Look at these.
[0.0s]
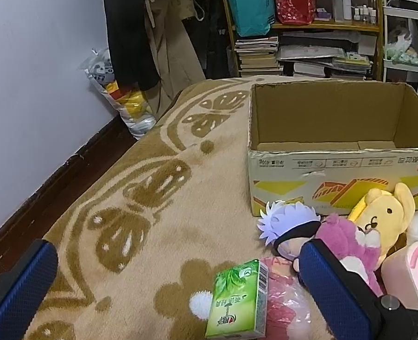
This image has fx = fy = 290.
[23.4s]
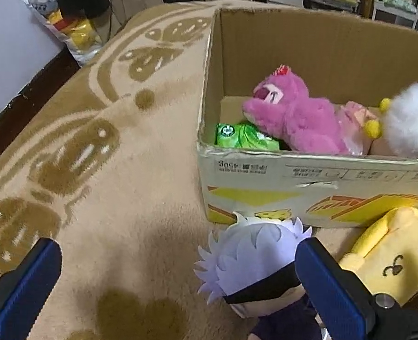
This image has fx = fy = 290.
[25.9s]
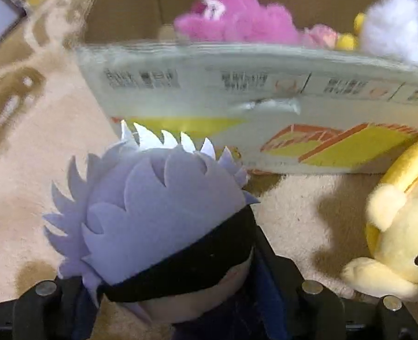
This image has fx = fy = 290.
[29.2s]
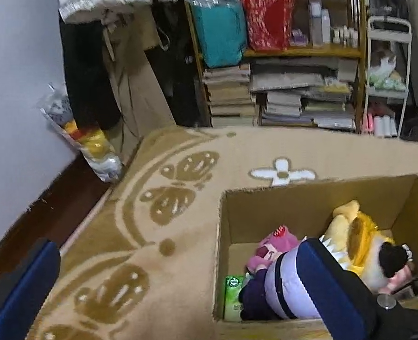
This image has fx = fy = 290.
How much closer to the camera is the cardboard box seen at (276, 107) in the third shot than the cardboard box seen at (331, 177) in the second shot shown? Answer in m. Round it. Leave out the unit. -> 0.04
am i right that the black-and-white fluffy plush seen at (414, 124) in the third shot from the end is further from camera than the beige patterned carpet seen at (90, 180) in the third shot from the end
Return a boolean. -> false
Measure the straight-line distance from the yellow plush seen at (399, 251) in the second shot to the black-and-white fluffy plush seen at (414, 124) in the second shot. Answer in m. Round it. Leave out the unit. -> 0.09
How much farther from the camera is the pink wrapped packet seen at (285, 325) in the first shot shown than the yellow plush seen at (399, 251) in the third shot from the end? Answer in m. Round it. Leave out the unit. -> 0.08
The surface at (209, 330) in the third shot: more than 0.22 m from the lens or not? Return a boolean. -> false
